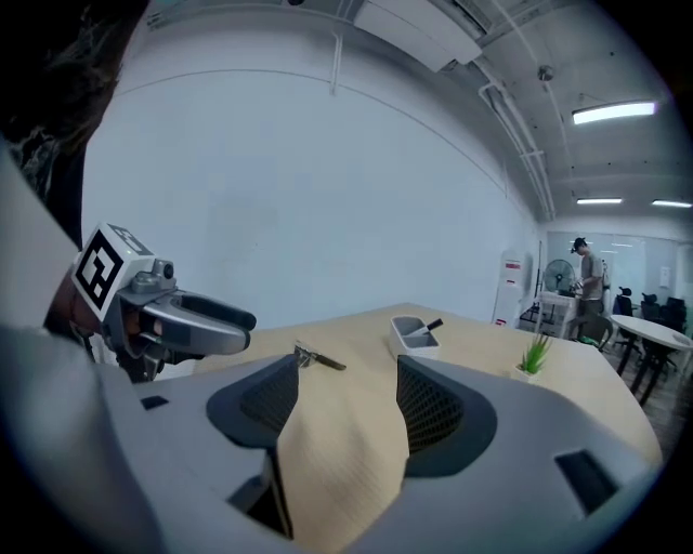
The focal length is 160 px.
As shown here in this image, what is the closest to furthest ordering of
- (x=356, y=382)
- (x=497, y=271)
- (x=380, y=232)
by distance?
(x=356, y=382) → (x=380, y=232) → (x=497, y=271)

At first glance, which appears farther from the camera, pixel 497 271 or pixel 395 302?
pixel 497 271

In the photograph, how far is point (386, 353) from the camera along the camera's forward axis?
1.328 ft

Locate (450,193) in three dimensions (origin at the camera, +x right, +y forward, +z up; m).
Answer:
(0.877, 1.145, 0.690)

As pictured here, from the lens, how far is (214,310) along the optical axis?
6.49 inches

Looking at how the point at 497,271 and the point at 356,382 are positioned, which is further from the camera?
the point at 497,271

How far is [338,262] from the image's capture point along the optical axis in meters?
0.824

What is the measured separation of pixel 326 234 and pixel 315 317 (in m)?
0.421

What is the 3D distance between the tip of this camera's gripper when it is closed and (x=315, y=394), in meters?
0.224

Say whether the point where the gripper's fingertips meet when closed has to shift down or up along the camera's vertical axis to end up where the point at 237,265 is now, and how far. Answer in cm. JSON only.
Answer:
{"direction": "up", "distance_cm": 9.6}

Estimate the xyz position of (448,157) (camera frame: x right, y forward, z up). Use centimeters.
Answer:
(91.4, 112.3, 105.1)

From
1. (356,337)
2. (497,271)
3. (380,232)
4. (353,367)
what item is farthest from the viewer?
(497,271)

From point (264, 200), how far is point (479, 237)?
1.871 meters

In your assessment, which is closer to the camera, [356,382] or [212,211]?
[356,382]

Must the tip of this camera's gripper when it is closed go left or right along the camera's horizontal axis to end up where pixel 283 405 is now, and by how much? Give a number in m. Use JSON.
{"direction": "left", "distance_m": 0.026}

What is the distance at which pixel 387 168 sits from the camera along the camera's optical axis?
0.887 m

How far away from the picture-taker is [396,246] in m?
0.958

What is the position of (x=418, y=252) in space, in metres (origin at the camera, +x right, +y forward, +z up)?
(0.485, 1.036, 0.153)

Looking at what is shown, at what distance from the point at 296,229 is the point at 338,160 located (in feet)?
1.466

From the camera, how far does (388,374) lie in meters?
0.316

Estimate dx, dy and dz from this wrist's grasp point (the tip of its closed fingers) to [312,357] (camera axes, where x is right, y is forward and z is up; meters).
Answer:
(-0.073, 0.255, -0.143)

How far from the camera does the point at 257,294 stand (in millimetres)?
685

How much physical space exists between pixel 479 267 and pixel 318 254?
1640 millimetres

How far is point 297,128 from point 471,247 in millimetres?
1669

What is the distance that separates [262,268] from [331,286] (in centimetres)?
34.2

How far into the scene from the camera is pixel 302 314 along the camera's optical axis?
30.57 inches

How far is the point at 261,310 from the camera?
2.284 ft
